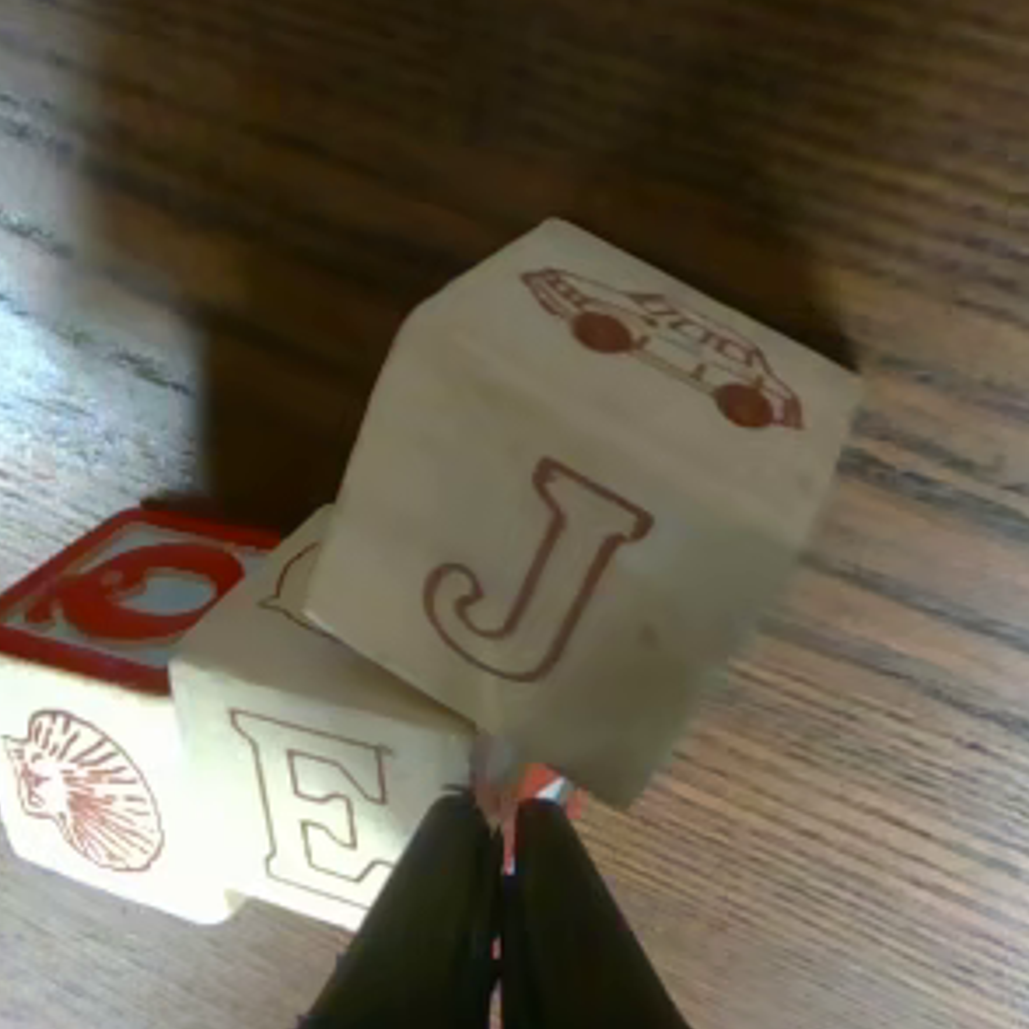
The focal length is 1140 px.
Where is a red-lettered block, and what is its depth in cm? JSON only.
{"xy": [64, 649], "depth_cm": 11.4}
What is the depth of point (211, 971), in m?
0.179
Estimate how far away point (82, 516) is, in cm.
14.6
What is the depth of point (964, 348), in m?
0.093
